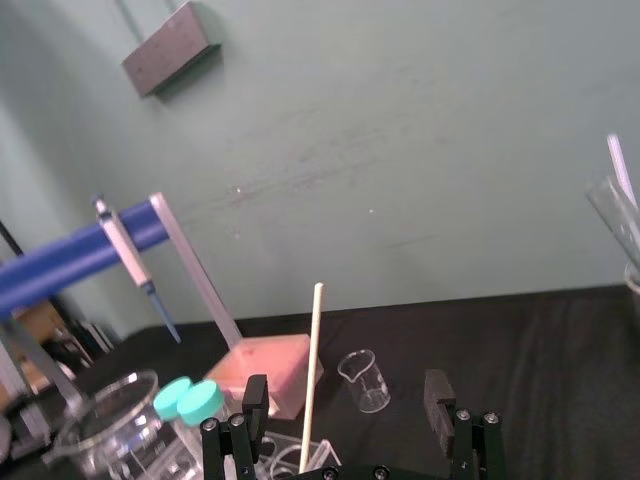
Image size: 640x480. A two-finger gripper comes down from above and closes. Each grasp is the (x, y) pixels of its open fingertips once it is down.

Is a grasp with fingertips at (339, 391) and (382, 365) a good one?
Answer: Yes

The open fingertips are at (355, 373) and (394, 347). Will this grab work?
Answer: No

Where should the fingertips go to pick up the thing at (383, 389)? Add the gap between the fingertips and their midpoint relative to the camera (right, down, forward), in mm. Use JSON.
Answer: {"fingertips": [[340, 399], [393, 372]], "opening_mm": 60, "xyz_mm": [43, 141, 397]}

